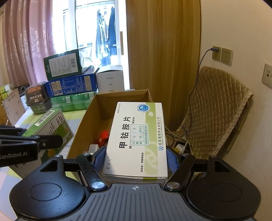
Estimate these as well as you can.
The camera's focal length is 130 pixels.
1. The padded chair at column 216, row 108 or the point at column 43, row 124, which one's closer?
The point at column 43, row 124, I think.
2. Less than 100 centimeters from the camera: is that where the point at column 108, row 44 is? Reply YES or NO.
NO.
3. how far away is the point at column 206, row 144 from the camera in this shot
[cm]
That's 66.4 centimeters.
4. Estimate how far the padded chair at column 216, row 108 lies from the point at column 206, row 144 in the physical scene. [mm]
Roughly 225 millimeters.
